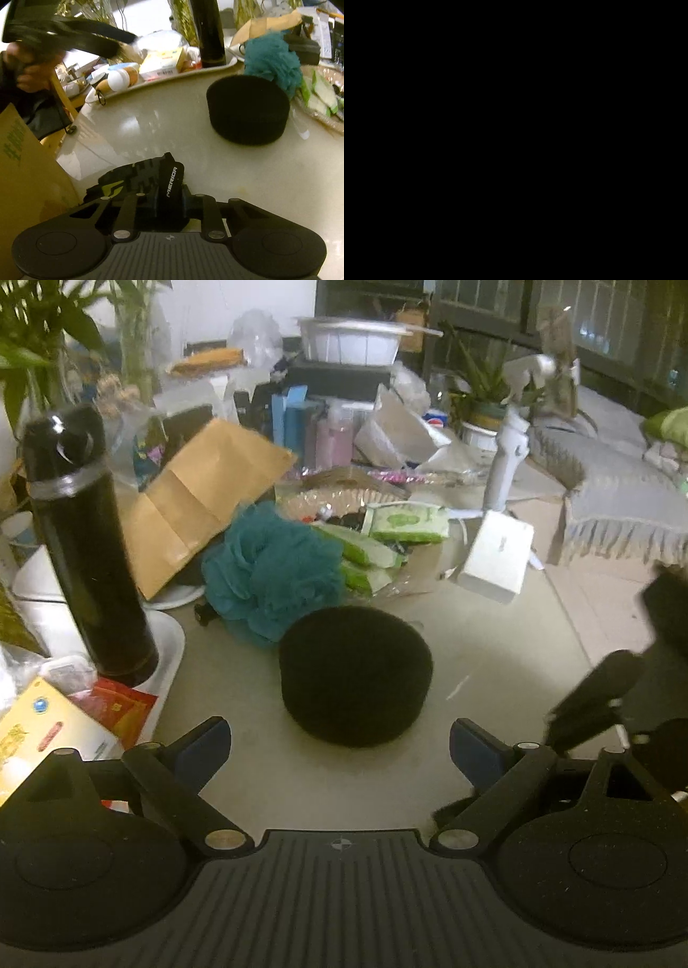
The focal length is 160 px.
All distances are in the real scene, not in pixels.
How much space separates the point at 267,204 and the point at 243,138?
88mm

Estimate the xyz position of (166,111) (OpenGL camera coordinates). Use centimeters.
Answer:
(-0.7, 6.8, -28.9)

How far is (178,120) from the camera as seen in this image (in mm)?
266

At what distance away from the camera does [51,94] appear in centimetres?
51.9

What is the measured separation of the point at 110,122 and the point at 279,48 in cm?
35.0

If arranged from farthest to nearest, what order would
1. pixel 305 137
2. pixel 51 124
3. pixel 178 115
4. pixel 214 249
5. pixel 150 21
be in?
pixel 150 21 > pixel 51 124 > pixel 178 115 > pixel 305 137 > pixel 214 249

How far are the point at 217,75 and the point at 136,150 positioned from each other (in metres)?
0.249

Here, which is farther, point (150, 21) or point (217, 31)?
point (150, 21)

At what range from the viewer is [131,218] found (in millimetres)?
69

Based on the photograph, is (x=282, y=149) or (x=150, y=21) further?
(x=150, y=21)

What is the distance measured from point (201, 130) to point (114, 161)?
0.477 ft

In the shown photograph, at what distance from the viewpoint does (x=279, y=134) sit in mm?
183

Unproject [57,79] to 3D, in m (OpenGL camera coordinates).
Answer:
(-0.497, 0.308, -0.538)

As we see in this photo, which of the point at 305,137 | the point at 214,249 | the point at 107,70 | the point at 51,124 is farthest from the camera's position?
the point at 51,124

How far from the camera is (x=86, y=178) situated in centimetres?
24.1

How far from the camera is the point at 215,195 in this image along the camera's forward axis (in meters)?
0.172

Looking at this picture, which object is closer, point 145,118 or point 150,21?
point 145,118

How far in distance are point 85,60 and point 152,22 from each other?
54.0 cm

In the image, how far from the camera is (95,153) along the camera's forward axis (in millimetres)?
274

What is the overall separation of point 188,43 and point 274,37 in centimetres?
27.7

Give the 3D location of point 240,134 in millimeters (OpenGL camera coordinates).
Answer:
(89, 19, -189)

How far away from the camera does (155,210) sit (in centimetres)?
9.1

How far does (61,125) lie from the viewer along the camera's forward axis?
525mm
